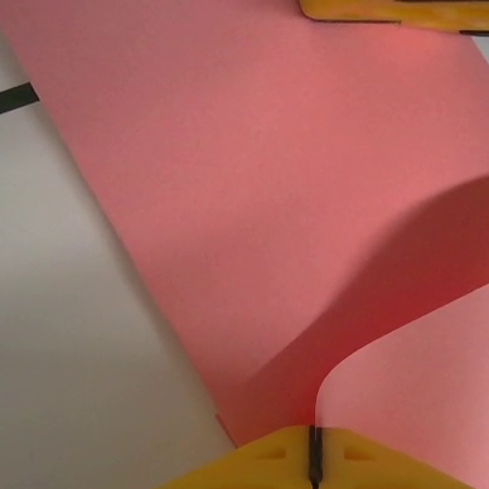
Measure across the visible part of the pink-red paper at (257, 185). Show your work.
Physical size ≈ 8.5 cm
Edges: (210, 391), (298, 7)
Size in pixels = √((298 - 210)² + (391 - 7)²) = 394 px
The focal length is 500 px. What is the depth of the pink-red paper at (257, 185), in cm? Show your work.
Depth = focal length × physical size / size in pixels = 500 × 8.5 / 394 = 10.8 cm
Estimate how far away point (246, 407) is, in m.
0.10
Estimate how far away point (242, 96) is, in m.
0.10
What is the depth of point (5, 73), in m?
0.09
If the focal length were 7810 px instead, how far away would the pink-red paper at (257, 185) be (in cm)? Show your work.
Depth = focal length × physical size / size in pixels = 7810 × 8.5 / 394 = 168.5 cm
